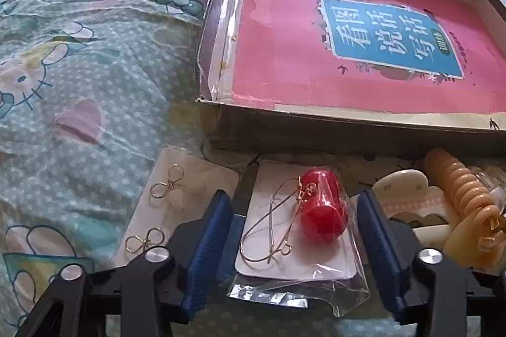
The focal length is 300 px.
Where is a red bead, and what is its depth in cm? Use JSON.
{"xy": [323, 213], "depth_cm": 9.9}
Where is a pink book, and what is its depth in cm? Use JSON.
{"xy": [341, 48], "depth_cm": 21.4}
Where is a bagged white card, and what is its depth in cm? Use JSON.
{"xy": [321, 254], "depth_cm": 9.6}
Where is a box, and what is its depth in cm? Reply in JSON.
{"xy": [214, 33], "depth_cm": 17.1}
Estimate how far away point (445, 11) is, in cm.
29.4
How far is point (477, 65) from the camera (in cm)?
24.3
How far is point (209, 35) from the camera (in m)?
0.161
